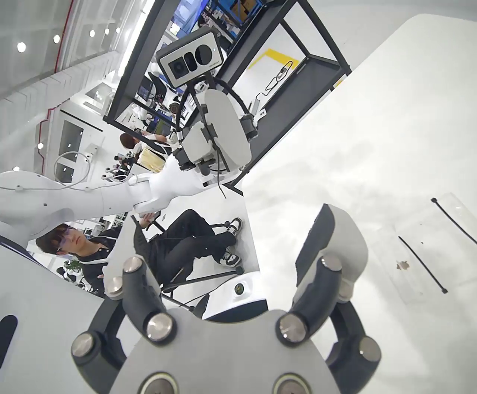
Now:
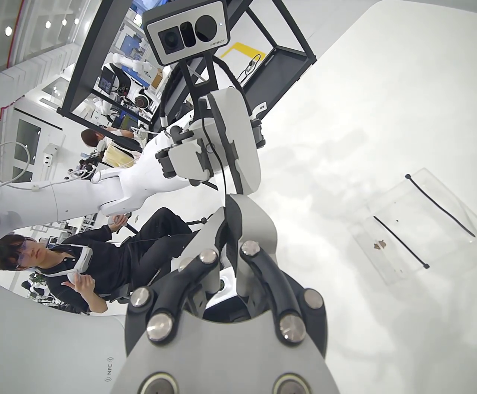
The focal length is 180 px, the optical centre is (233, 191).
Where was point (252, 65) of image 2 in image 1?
[283, 71]
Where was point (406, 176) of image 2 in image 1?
[432, 199]
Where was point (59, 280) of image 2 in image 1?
[93, 268]
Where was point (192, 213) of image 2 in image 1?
[216, 216]
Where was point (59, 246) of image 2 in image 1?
[96, 238]
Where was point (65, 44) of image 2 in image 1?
[107, 52]
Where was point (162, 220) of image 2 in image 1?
[188, 221]
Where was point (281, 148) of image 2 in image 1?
[308, 161]
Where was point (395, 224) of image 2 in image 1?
[420, 246]
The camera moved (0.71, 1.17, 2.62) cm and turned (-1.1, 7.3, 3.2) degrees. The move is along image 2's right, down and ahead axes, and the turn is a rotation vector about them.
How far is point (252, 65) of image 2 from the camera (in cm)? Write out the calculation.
Same point in image 1: (283, 71)
Lens distortion: small
Without the rotation = (283, 71) rotated by (1.1, -7.3, -3.2) degrees = (253, 67)
Disparity in y = 67 - 65 = 2 px, too small to triangulate
Depth ≈ 203.0 cm
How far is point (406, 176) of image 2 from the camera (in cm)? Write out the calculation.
Same point in image 1: (432, 199)
Lens distortion: too large to triangulate
Depth ≈ 22.9 cm
